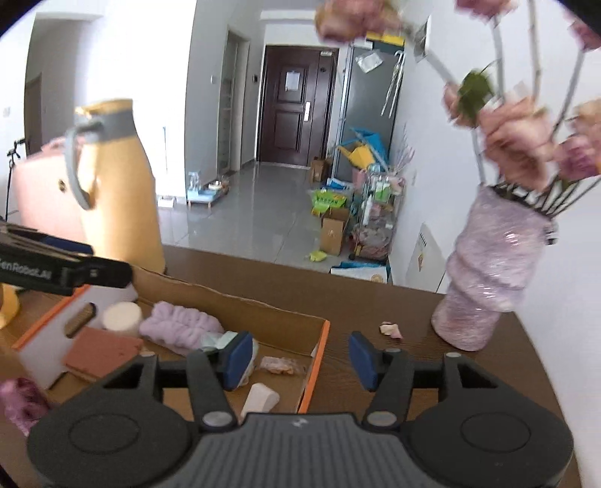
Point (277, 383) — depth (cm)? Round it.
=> ~30 centimetres.
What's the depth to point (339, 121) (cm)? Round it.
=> ~247 centimetres.
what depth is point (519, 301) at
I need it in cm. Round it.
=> ~30 centimetres.
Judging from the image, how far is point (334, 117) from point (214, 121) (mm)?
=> ~1957 millimetres.
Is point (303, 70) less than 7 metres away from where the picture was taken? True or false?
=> True.
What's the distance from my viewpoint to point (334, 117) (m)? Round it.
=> ~3.85 metres.
